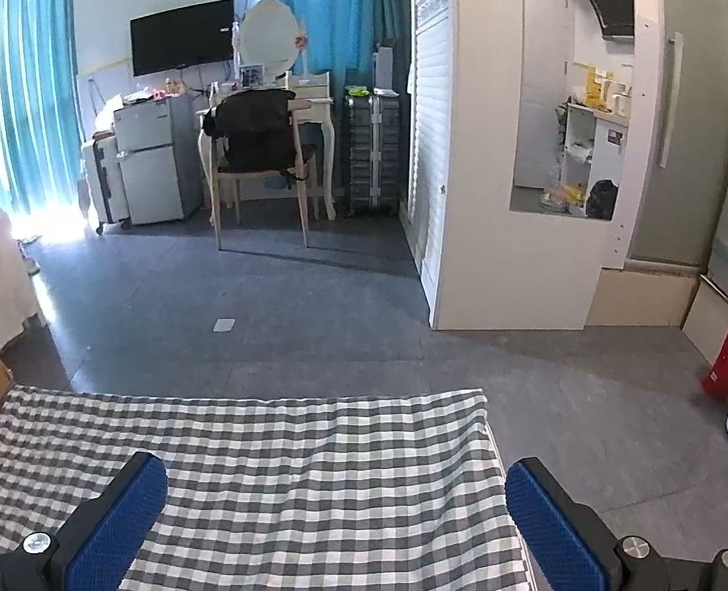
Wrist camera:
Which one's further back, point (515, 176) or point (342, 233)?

point (342, 233)

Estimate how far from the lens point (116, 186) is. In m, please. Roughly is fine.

2.23

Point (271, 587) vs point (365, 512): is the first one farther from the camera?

no

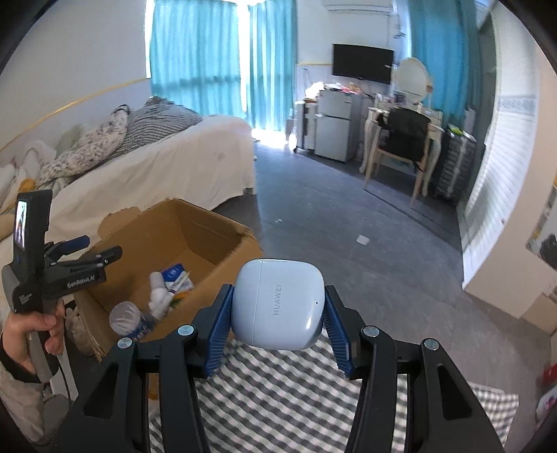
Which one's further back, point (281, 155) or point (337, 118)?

point (281, 155)

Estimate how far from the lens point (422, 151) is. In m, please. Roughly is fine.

1.23

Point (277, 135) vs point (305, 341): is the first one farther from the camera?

yes

